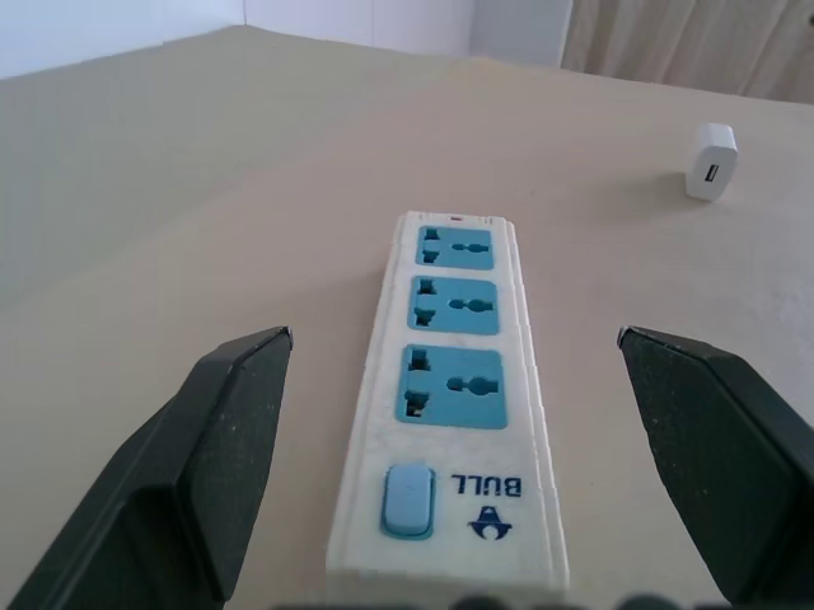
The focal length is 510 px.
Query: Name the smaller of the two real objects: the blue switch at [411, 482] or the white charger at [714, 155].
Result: blue switch
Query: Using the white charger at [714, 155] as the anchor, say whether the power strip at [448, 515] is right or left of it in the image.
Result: left
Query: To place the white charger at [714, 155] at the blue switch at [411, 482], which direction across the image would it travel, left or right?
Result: left
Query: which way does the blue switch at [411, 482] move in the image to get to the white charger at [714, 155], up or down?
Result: up
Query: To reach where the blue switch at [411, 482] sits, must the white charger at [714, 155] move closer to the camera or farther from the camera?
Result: closer
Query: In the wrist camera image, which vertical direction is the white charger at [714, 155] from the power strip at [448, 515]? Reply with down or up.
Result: up
